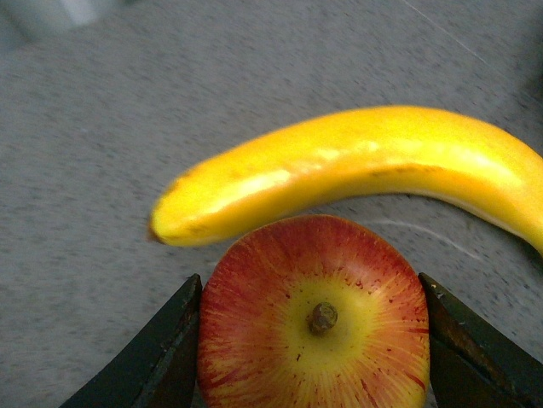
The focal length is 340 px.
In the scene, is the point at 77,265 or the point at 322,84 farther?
the point at 322,84

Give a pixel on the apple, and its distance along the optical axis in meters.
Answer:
(314, 319), 0.080 meters

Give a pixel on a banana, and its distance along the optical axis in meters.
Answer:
(357, 171), 0.149 meters

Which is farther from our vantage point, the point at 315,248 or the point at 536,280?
the point at 536,280

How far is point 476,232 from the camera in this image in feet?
0.544

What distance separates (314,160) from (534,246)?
10.4 centimetres

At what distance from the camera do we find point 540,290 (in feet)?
0.500

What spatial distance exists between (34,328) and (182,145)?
0.117 metres

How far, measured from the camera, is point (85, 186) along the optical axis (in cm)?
19.0

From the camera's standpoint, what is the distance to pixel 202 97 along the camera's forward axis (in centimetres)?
21.6

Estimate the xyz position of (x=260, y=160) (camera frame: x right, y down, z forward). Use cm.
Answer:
(-0.5, -1.9, 14.8)

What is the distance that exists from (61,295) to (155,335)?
12.0cm

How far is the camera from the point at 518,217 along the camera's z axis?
0.473ft

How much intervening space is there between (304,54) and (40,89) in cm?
17.9

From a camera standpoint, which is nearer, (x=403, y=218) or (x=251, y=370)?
(x=251, y=370)

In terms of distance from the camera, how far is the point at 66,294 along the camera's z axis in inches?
6.38

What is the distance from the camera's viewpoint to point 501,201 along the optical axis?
0.145 m

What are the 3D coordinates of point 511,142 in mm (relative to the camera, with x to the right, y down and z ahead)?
(104, -27, 147)

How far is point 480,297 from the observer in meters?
0.152
